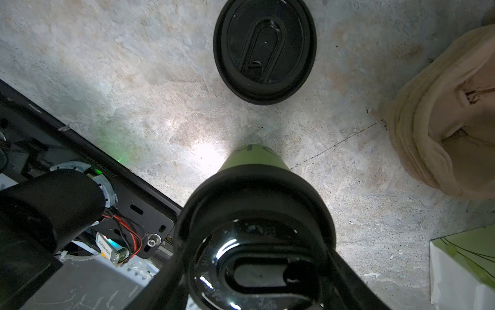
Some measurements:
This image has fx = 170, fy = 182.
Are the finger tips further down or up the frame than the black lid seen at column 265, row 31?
down

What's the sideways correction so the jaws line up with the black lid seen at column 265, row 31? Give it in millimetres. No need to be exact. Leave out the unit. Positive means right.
11

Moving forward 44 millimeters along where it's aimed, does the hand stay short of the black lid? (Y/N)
Y

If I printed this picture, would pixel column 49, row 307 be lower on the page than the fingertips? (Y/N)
Y

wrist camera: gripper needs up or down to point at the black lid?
up

